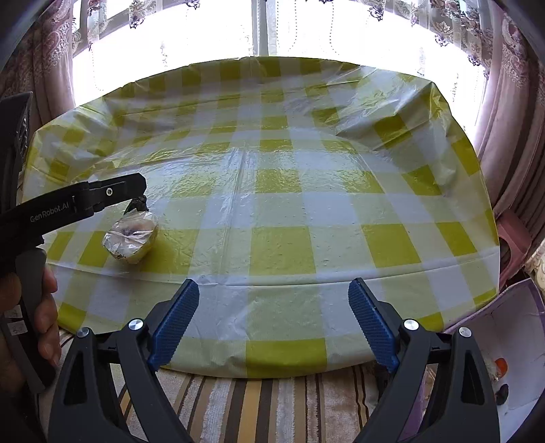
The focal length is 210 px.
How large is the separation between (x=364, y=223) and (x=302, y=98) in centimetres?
38.5

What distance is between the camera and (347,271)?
17.3 centimetres

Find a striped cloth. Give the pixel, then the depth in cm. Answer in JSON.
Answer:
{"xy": [259, 406], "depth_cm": 10.4}

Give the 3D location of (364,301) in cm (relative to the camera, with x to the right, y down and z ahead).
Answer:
(4.4, 3.6, 9.1)

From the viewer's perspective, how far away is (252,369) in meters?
0.122

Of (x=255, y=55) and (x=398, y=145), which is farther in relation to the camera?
(x=255, y=55)

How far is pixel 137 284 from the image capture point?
16.3cm

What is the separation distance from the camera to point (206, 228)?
0.212m

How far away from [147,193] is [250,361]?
261 millimetres

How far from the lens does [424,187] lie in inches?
10.32

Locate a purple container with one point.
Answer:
(494, 324)

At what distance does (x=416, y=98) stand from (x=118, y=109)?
0.754 meters

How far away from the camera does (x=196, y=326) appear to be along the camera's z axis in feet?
0.461

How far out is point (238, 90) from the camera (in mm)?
473

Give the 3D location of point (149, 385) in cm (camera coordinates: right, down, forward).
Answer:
(-3.7, 4.7, 4.0)

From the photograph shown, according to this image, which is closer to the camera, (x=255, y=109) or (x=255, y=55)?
(x=255, y=109)

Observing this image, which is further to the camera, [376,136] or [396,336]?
[376,136]

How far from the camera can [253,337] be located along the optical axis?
136 millimetres
